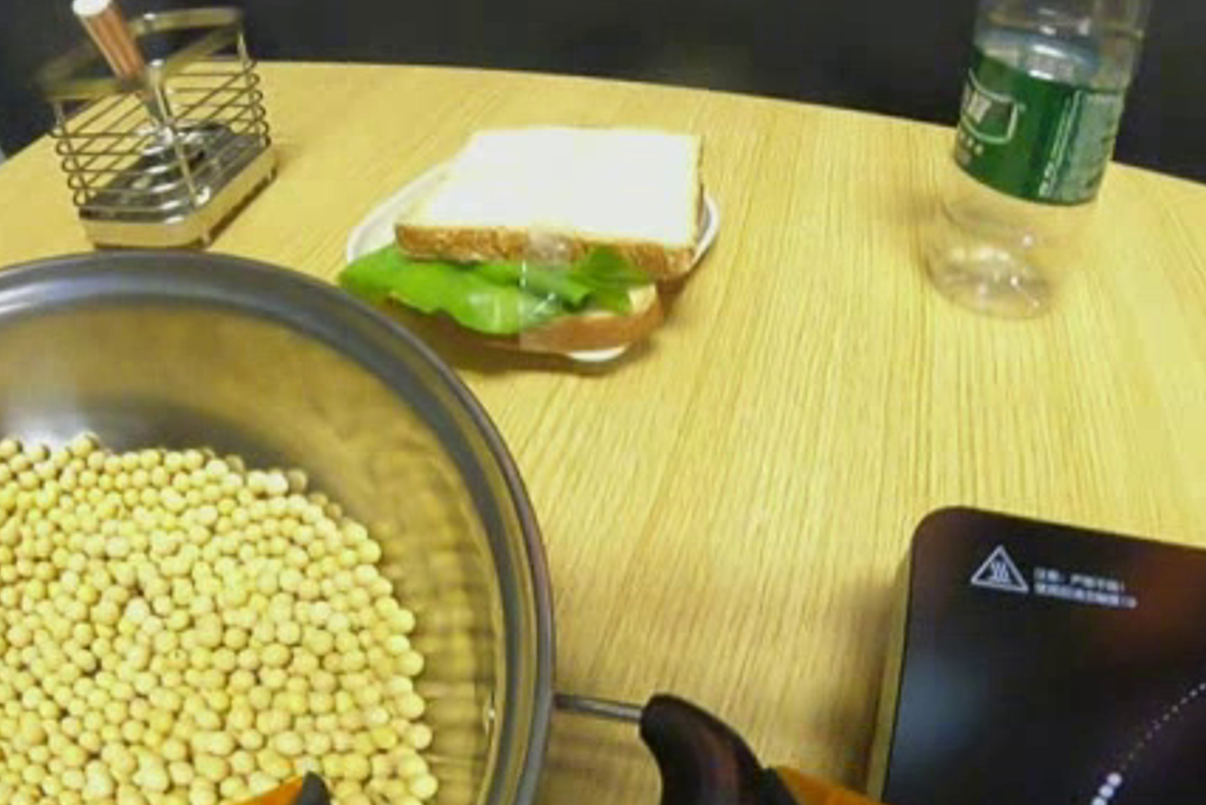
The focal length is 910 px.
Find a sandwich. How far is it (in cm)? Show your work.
Position in the image: (546, 247)
Edge pixels: (395, 236), (700, 245)
Span in the image = √((700 - 395)² + (245 - 236)²) = 305 px
True span ≈ 10.9 cm
Distance = focal length × true span / span in the image = 910 × 10.9 / 305 = 32.5 cm
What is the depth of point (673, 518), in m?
0.273
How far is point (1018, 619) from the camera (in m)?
0.176
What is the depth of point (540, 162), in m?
0.357
